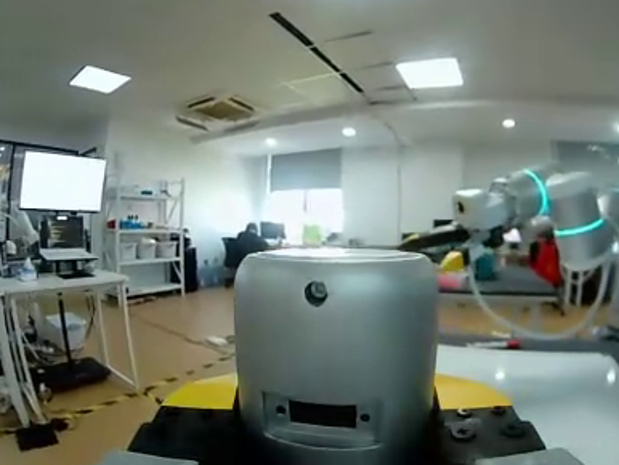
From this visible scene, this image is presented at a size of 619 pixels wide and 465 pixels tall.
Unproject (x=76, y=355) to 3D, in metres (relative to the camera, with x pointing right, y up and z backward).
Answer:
(-1.938, -0.989, -2.171)

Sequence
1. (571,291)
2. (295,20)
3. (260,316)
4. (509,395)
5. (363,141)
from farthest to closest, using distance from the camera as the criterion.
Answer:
(363,141) → (571,291) → (295,20) → (509,395) → (260,316)

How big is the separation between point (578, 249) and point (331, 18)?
2481mm

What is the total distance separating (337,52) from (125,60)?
2.069 metres

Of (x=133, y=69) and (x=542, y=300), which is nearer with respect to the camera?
(x=542, y=300)

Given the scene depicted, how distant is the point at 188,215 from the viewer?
527.4cm

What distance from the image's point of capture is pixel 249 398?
8.0cm

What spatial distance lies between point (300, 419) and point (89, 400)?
2.231 meters

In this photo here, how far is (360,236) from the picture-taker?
526.4cm

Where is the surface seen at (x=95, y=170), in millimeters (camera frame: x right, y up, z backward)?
(-1425, 399, -1900)

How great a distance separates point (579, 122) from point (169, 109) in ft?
18.084

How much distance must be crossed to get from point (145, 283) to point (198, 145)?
2400 mm

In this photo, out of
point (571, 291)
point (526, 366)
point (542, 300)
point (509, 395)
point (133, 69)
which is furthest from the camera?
point (571, 291)

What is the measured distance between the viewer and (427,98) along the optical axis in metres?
3.658

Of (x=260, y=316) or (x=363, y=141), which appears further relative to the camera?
(x=363, y=141)

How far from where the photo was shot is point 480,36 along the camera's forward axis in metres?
2.204

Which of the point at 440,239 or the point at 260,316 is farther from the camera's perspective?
the point at 440,239

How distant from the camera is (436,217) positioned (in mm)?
4808

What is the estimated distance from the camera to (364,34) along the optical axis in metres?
2.457

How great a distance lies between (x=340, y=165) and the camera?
17.696 feet

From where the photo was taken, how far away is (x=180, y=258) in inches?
192.39

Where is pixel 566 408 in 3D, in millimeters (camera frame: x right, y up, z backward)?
(387, -275, -357)

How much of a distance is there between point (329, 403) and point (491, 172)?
5.221m
